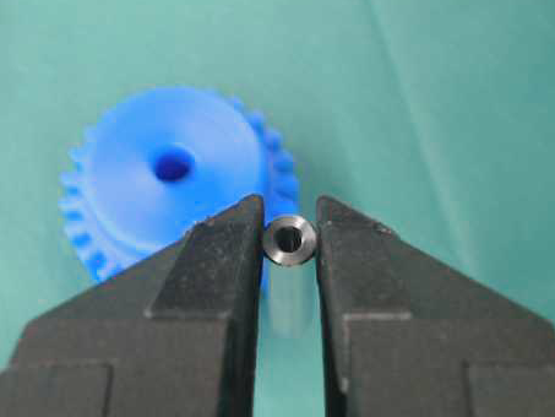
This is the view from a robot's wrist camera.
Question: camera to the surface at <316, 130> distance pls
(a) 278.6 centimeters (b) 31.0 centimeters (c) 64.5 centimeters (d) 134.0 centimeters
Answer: (b)

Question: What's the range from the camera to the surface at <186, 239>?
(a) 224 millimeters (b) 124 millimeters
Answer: (b)

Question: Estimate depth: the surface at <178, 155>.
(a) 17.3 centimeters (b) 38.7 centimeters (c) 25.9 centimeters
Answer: (c)

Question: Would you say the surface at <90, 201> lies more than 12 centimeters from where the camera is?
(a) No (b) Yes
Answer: (b)

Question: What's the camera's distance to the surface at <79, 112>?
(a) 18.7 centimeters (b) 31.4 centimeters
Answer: (b)

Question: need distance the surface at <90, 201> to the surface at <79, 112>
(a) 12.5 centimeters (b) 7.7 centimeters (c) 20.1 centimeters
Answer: (b)

